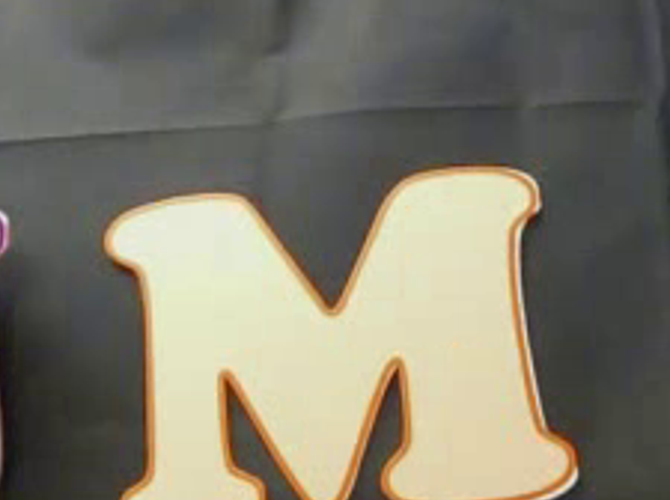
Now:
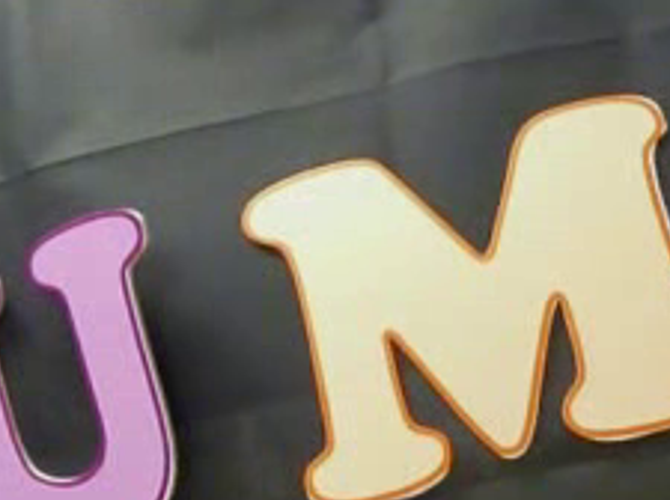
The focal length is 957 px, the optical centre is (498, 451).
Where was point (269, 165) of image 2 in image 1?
[145, 184]
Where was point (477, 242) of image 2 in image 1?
[328, 295]
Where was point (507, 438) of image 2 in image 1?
[323, 496]
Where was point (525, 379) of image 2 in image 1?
[350, 439]
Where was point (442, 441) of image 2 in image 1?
[259, 488]
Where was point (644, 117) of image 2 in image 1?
[520, 193]
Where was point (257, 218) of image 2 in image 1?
[120, 237]
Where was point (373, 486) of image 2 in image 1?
out of view
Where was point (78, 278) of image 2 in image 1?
out of view
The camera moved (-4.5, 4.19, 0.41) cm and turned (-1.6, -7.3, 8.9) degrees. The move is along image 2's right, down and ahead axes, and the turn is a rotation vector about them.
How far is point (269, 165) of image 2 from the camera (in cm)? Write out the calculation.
In image 1: (145, 184)
Lens distortion: too large to triangulate
Estimated depth ~ 75.7 cm
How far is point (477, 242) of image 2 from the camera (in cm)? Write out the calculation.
In image 1: (328, 295)
Lens distortion: too large to triangulate
Estimated depth ~ 73.6 cm
